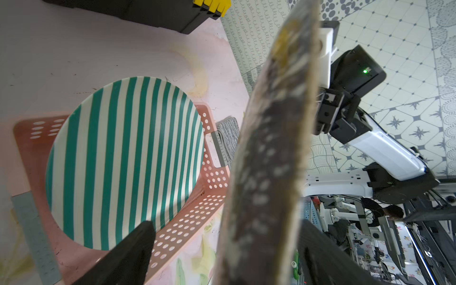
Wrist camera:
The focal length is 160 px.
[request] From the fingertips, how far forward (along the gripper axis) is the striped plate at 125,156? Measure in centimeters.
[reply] 12.6 centimeters.
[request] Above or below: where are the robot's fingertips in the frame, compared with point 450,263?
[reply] Above.
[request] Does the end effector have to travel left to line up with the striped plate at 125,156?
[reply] Yes.
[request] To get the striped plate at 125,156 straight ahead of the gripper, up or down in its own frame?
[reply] Down.
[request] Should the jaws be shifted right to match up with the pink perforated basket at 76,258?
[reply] No.
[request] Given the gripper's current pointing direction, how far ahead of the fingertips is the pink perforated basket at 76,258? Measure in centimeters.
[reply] 5.6 centimeters.
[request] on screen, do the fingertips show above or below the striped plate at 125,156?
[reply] Below.
